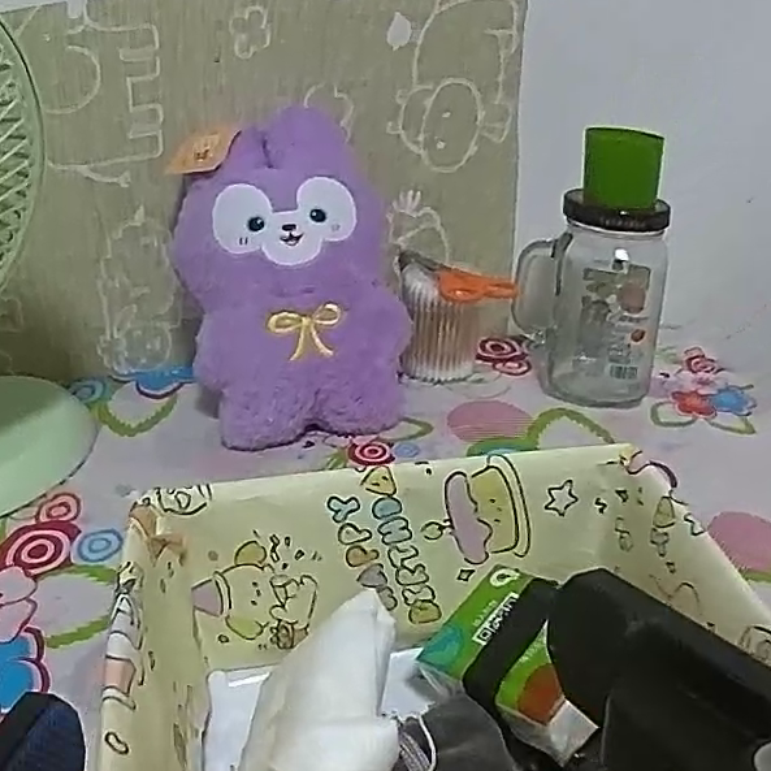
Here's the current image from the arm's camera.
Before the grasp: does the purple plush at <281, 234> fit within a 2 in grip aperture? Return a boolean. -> False
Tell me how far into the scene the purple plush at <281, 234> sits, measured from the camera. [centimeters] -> 46.5
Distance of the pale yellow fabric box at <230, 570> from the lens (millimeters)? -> 289
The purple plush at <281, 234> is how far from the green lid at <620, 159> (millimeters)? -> 215
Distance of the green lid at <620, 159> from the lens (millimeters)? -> 459
